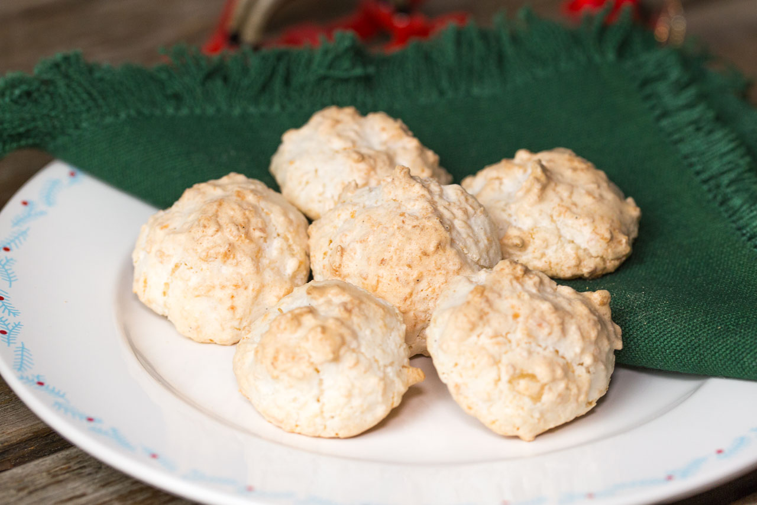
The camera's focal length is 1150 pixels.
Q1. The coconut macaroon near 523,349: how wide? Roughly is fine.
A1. Something like 5 centimeters.

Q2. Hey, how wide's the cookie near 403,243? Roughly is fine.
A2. I'd estimate 5 centimeters.

